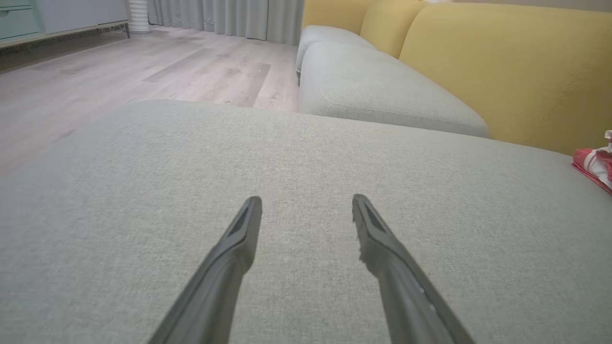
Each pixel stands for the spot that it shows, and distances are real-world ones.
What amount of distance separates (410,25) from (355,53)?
62.2 centimetres

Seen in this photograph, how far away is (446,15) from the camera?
106.8cm

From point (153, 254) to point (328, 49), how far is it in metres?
1.275

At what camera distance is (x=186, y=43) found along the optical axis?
2501mm

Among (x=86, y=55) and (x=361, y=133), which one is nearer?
(x=361, y=133)

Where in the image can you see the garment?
(595,164)

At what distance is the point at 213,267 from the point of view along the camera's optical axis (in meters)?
0.069

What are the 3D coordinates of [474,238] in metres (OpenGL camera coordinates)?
(0.171, -0.056, -0.231)

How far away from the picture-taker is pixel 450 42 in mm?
1015

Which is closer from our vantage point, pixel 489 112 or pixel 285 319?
pixel 285 319

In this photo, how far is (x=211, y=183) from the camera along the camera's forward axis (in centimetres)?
24.3

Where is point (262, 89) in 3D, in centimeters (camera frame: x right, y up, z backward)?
(-30.5, 65.3, -163.4)

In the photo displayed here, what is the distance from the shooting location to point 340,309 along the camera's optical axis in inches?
6.64

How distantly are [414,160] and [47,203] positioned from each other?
1.368 feet

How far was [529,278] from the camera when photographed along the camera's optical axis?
0.206m

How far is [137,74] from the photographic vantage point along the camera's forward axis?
153.0cm

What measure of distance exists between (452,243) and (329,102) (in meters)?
0.521

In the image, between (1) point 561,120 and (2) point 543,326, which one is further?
(1) point 561,120
